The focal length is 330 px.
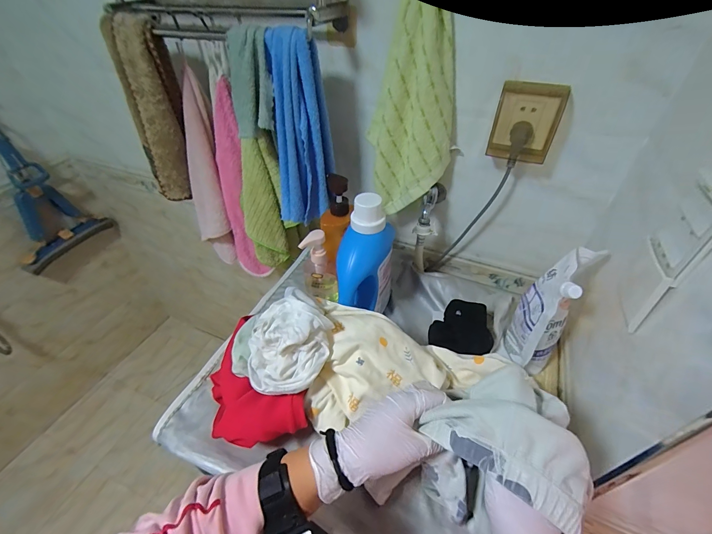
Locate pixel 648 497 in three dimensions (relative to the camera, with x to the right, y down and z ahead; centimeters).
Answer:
(32.8, 25.7, 36.5)

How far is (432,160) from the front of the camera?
61.9cm

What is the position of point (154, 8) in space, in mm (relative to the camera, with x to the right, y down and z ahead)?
(-445, -571, 722)

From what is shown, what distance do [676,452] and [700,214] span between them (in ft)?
0.757

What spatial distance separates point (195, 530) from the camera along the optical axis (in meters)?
0.278

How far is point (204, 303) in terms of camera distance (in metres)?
1.725

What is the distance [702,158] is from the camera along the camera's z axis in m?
0.367

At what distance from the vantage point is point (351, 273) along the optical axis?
0.557m

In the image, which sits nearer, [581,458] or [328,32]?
[581,458]

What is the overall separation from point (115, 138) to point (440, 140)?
1179mm

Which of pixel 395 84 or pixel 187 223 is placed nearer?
pixel 395 84

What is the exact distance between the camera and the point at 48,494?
4.001ft

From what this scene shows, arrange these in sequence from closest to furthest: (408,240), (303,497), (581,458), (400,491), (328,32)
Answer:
(581,458) → (303,497) → (400,491) → (328,32) → (408,240)

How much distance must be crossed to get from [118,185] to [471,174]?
126.2 centimetres

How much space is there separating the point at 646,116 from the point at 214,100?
804 mm

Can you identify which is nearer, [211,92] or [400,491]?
[400,491]

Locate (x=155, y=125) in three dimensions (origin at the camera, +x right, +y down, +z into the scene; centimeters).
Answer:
(-44.4, -31.3, 72.2)

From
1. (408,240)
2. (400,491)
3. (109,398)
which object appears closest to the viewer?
(400,491)

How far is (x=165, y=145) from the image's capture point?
0.760 meters

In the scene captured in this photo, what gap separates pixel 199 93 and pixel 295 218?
374 millimetres

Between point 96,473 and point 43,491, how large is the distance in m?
0.162

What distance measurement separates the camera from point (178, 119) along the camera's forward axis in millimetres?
745

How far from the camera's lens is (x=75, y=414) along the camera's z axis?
1.480 metres
